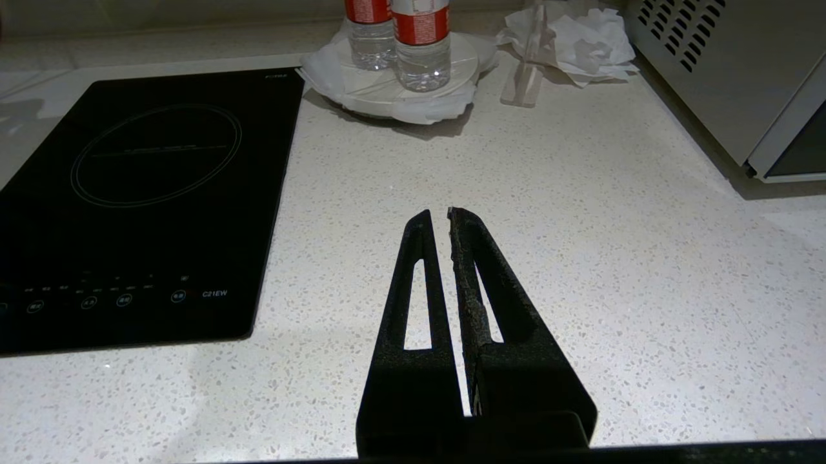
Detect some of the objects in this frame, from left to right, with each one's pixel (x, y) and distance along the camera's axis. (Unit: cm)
- black induction cooktop: [146, 214], 41.8 cm
- crumpled white tissue: [322, 70], 52.0 cm
- clear plastic water bottle: [371, 38], 50.9 cm
- white plate: [372, 93], 49.9 cm
- clear plastic water bottle: [423, 42], 45.2 cm
- crumpled white tissue: [588, 42], 54.0 cm
- silver microwave oven: [752, 72], 38.4 cm

